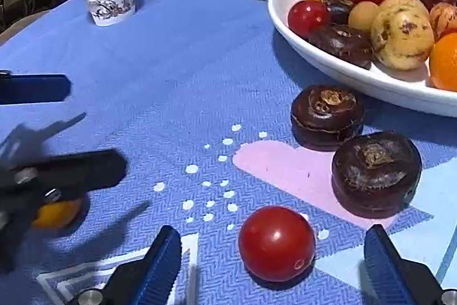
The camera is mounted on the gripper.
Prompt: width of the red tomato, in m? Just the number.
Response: 0.030

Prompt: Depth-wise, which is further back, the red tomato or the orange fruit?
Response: orange fruit

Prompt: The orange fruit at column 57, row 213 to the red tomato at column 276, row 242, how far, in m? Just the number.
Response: 0.113

